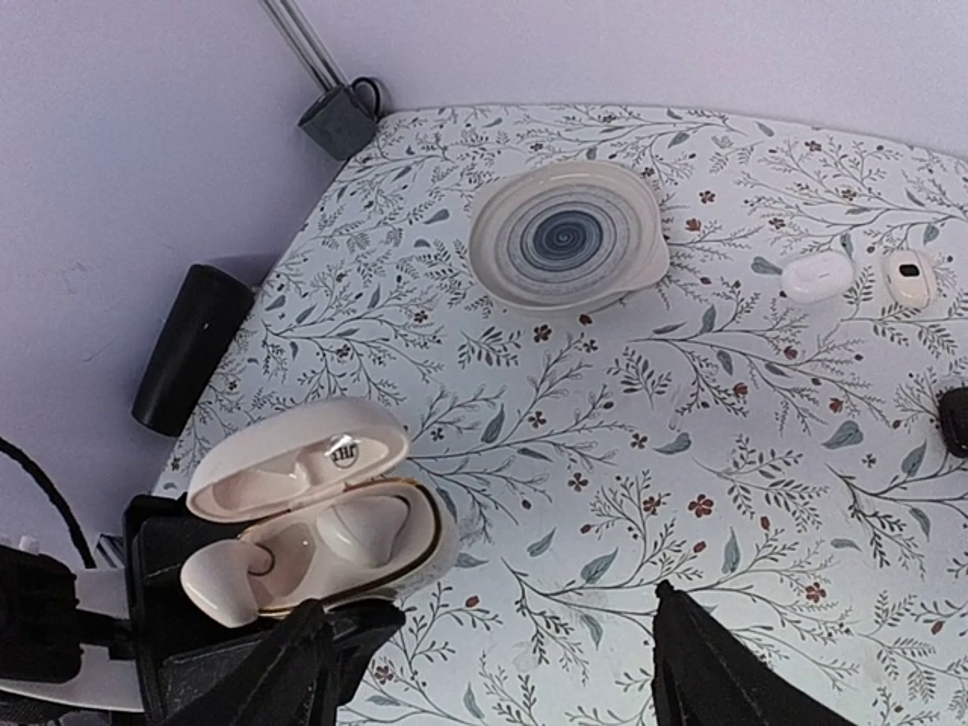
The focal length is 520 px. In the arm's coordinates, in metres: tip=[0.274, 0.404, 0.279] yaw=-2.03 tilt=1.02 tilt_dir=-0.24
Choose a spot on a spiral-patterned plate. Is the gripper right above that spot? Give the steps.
Spiral-patterned plate: pixel (566, 235)
Spot straight below the gripper: (629, 626)
Error right in the image ≈ -0.009 m
Error up in the image ≈ 0.341 m
Image right, in the arm's axes = (cos(yaw), sin(yaw)) = (cos(-2.03), sin(-2.03)) = (-0.443, -0.896)
Image up, in the arm's axes = (-sin(yaw), cos(yaw)) = (0.896, -0.443)
Move = error right * image right + error up * image up = -0.009 * (-0.443, -0.896) + 0.341 * (0.896, -0.443) = (0.310, -0.143) m
Goal = tip + move = (0.274, 0.404) + (0.310, -0.143) = (0.584, 0.261) m
Distance to move = sqrt(0.310^2 + (-0.143)^2) = 0.341 m
Lined up (within 0.02 m)? 0.341 >= 0.02, so no
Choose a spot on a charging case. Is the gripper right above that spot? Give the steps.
Charging case: pixel (318, 457)
Spot straight below the gripper: (629, 626)
Error right in the image ≈ -0.032 m
Error up in the image ≈ 0.035 m
Image right, in the arm's axes = (cos(yaw), sin(yaw)) = (cos(-2.03), sin(-2.03)) = (-0.443, -0.896)
Image up, in the arm's axes = (-sin(yaw), cos(yaw)) = (0.896, -0.443)
Move = error right * image right + error up * image up = -0.032 * (-0.443, -0.896) + 0.035 * (0.896, -0.443) = (0.046, 0.013) m
Goal = tip + move = (0.274, 0.404) + (0.046, 0.013) = (0.320, 0.417) m
Distance to move = sqrt(0.046^2 + 0.013^2) = 0.048 m
Lined up (within 0.02 m)? 0.048 >= 0.02, so no
